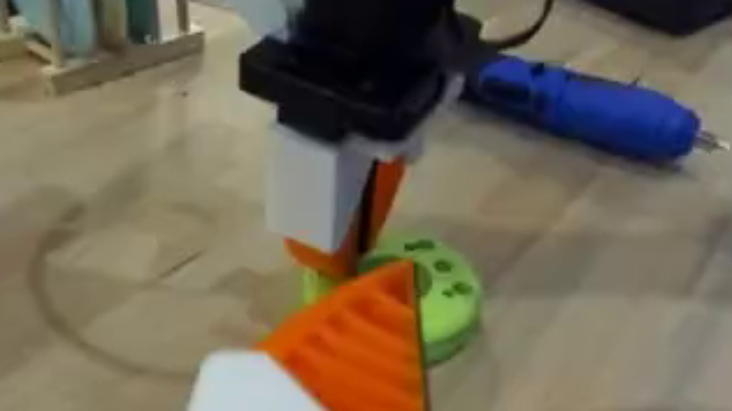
### Is the spot at pixel x=716, y=49 at a shallower depth than the spot at pixel x=359, y=231? True or false?
False.

### How far from the camera would you say the spot at pixel x=273, y=347 is? Use centimeters.
16.0

### Based on this photo, what's the distance between the spot at pixel x=359, y=231 and the spot at pixel x=716, y=49? Use centimeters.
51.9

### Taking depth into account, what's the distance between the spot at pixel x=29, y=10 and the spot at pixel x=273, y=347? Use centimeters.
52.1

### how about the spot at pixel x=456, y=298, is it farther than 80 centimetres from the camera
True or false?
False.

